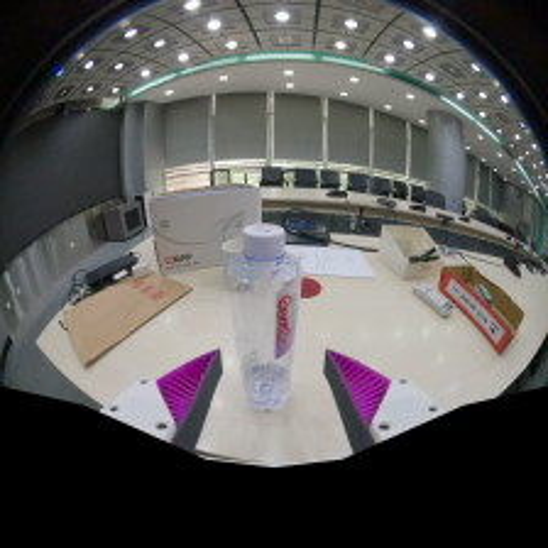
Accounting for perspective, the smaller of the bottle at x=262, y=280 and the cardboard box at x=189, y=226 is the bottle.
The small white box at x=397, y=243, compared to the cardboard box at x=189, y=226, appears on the right side in the image.
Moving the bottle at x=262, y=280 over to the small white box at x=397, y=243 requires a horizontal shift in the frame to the right.
